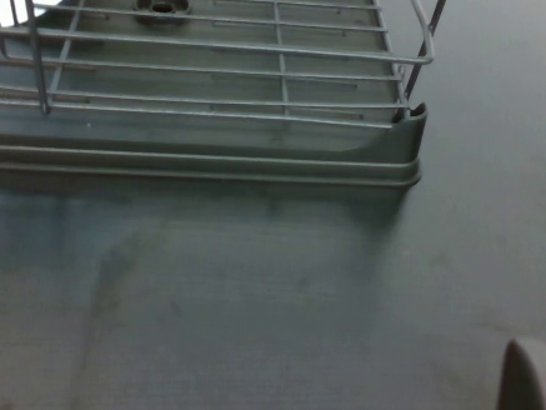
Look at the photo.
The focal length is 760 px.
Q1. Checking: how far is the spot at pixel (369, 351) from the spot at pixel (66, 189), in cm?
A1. 16.7

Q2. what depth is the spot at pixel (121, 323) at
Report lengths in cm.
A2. 32.1

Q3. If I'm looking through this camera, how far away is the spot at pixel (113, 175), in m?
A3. 0.386

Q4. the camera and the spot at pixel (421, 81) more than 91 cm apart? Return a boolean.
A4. False

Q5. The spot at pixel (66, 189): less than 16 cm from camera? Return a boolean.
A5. False

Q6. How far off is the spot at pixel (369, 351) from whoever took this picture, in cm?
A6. 32.7

